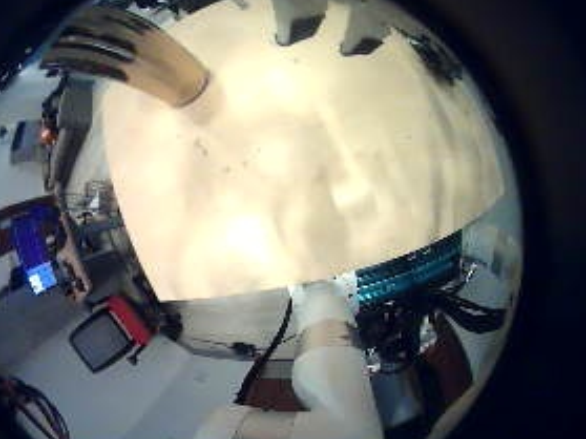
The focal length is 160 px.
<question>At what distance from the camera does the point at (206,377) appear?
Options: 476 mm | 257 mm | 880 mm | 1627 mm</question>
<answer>880 mm</answer>
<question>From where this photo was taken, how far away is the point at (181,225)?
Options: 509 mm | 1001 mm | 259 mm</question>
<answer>259 mm</answer>
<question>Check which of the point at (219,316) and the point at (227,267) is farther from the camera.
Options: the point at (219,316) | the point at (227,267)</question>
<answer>the point at (219,316)</answer>
